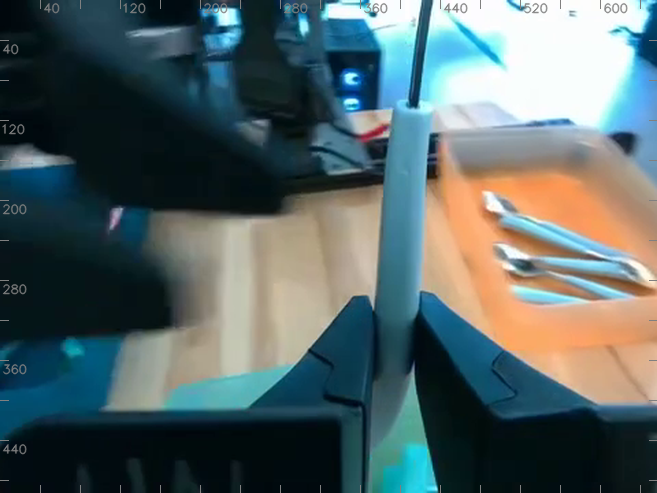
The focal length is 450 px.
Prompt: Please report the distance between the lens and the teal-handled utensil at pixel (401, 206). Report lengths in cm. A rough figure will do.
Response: About 9 cm.

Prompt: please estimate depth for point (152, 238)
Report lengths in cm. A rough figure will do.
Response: About 47 cm.

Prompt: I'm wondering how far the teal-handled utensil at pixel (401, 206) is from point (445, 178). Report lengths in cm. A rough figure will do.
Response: About 41 cm.

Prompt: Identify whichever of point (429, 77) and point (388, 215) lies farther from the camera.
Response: Point (429, 77).

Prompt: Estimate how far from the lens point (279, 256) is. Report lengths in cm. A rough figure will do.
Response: About 44 cm.

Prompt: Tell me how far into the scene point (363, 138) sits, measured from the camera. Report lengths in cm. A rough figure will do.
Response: About 55 cm.

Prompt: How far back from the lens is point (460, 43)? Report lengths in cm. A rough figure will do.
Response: About 334 cm.

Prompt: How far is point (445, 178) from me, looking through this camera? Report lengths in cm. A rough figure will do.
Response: About 47 cm.

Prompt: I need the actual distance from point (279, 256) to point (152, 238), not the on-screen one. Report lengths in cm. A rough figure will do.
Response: About 14 cm.

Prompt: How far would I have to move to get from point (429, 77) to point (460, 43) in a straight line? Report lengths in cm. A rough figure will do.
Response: About 73 cm.

